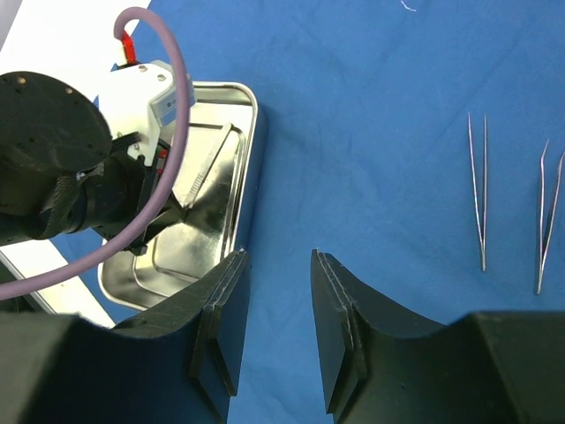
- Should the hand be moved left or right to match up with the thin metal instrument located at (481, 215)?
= right
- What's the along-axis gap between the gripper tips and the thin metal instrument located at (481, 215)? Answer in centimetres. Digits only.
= 9.9
